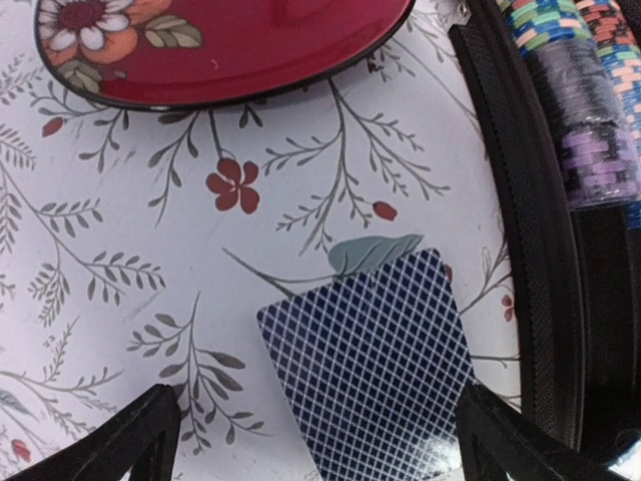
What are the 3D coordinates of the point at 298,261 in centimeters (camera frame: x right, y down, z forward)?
(-0.6, 0.8, 10.6)

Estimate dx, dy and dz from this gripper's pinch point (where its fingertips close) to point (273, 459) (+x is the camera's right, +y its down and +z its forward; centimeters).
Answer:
(-1.5, 2.3, 0.3)

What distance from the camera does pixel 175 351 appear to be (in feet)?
0.32

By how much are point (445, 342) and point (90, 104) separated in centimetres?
15.2

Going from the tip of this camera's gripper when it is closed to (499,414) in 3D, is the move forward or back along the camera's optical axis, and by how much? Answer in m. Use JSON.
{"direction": "back", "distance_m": 0.023}

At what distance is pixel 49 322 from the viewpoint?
0.09m

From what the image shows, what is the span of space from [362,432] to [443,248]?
68 mm

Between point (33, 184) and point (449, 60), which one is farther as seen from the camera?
point (449, 60)

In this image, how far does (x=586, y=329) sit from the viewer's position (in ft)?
0.36

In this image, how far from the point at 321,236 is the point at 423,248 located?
0.114ft

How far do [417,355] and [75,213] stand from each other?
4.90 inches

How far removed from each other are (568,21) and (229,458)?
0.19 meters

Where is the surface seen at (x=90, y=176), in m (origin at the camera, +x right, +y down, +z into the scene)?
(-0.079, -0.021, 0.100)

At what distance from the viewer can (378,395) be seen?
9.9cm

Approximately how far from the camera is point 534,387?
102 millimetres

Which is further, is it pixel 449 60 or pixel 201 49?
pixel 449 60

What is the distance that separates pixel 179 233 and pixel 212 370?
0.145 feet

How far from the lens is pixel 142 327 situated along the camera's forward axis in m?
0.10

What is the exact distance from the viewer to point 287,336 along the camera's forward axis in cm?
9.8

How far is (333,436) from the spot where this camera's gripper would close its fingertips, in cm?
1.3

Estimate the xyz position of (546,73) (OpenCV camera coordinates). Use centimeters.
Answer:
(7.8, -5.5, 9.0)

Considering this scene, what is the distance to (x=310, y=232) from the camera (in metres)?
0.11

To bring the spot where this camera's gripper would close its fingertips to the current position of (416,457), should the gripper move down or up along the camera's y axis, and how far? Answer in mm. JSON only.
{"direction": "down", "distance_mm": 28}

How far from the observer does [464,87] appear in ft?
0.40
